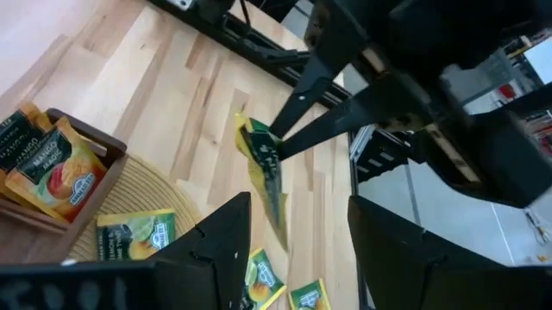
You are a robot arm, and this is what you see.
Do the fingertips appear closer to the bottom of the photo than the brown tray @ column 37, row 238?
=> no
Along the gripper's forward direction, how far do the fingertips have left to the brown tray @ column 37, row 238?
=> 4.2 inches
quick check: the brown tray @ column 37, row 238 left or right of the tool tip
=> left
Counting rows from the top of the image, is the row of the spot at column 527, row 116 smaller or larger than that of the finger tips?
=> smaller
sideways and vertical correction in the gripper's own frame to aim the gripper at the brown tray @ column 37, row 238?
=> left by 8.7 inches, down by 3.7 inches
